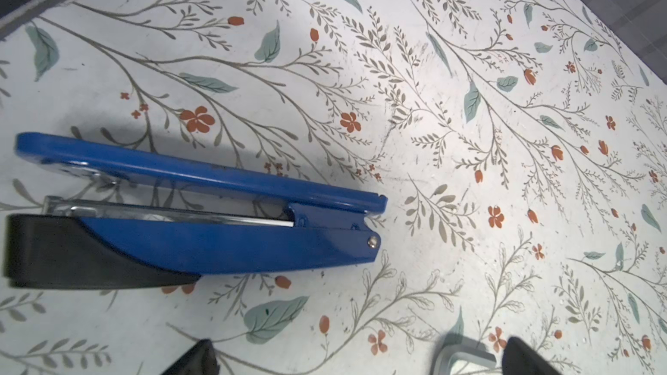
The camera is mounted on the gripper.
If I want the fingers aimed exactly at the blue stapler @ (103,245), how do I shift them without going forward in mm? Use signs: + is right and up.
(-95, 21)
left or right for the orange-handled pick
right
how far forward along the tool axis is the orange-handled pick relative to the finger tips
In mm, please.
54
